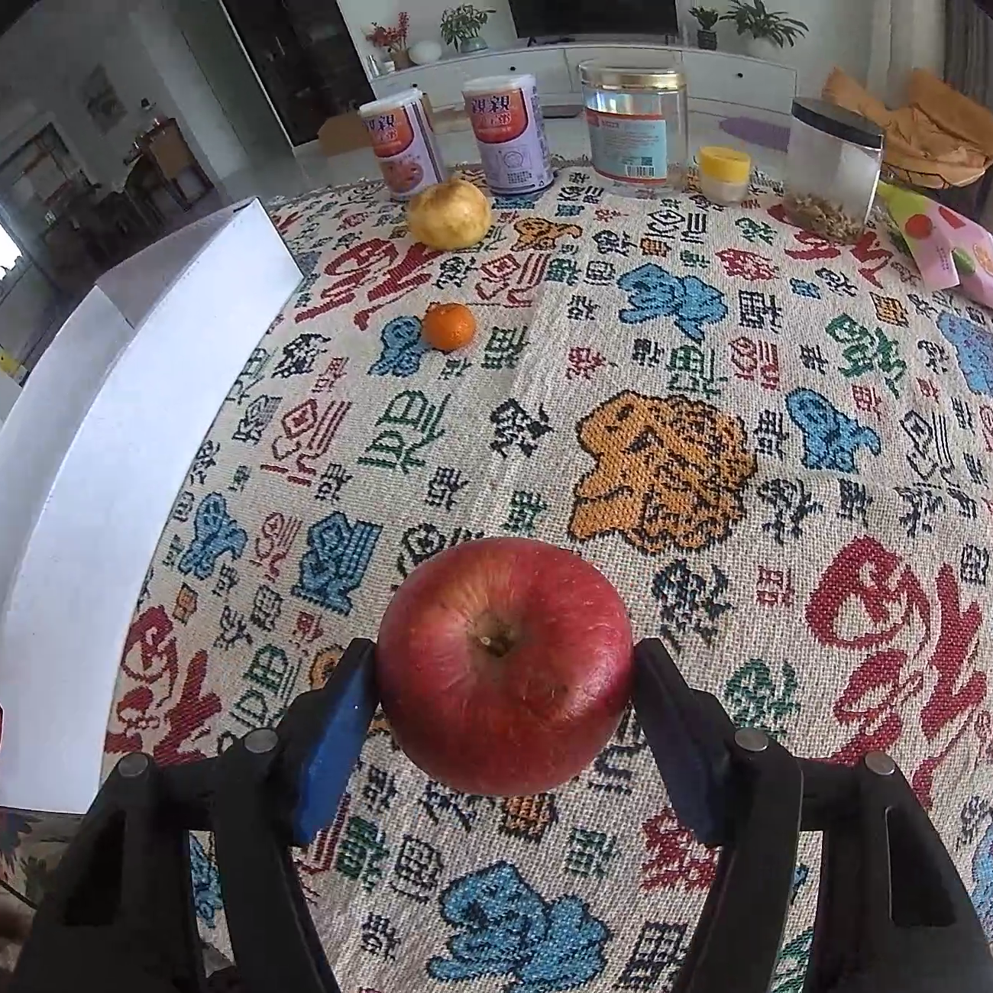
1. A graduated filter darkens the photo progressively toward its top edge. Which of the yellow fruit at <451, 215> or the red apple gets darkened more?
The yellow fruit.
2. In the OpenGL convention, where the camera looks down the negative z axis, which object has the more negative z value, the yellow fruit at <451, 215> or the red apple?
The yellow fruit.
